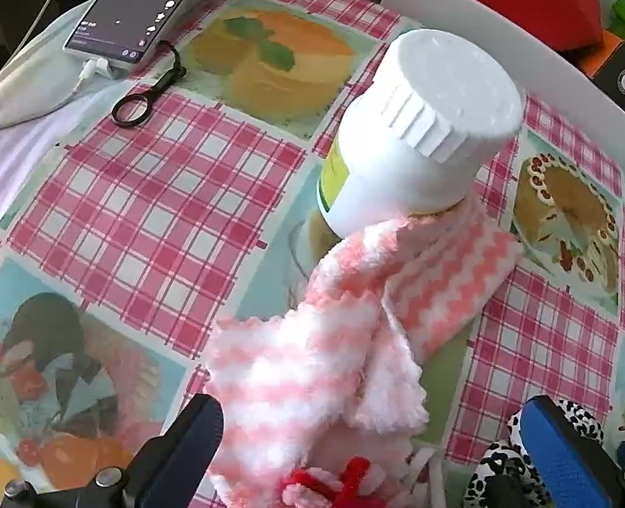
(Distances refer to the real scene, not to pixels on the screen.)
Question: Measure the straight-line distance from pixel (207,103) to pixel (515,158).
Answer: 22.6 cm

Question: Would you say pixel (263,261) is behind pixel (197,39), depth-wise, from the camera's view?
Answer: no

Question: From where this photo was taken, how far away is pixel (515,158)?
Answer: 24.5 cm

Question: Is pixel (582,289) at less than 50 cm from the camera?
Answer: yes

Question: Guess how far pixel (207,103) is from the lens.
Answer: 24.0 cm

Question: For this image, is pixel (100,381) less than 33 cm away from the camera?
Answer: yes

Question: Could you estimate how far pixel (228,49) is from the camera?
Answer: 26.1 cm

